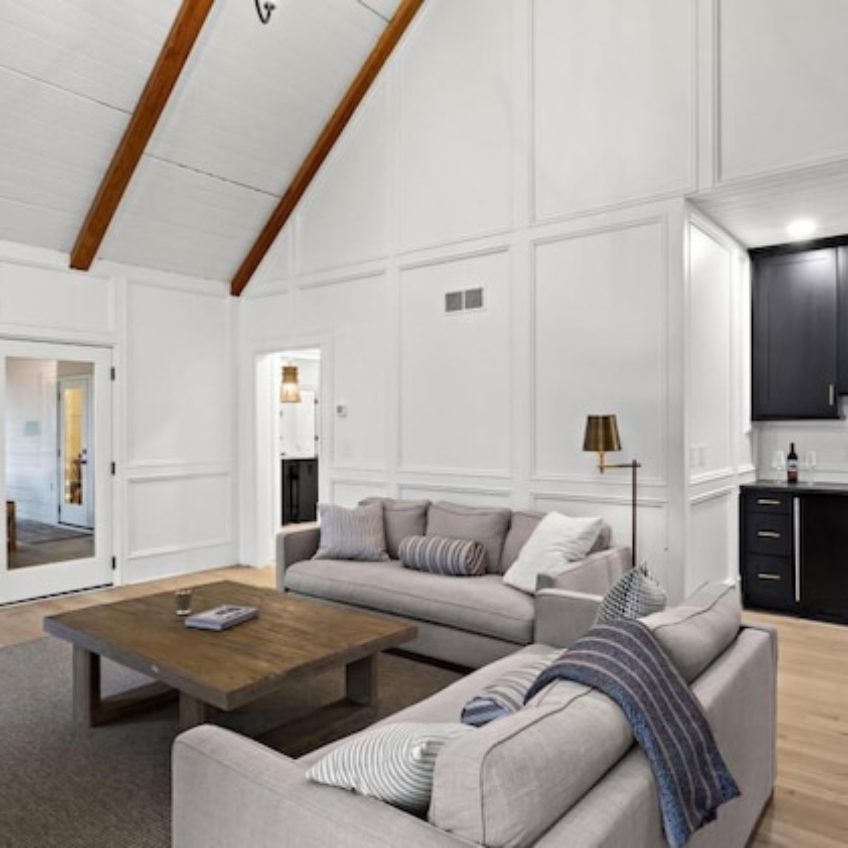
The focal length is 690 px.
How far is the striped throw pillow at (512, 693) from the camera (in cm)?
168.8
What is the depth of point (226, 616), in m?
3.105
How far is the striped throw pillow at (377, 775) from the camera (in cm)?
137.3
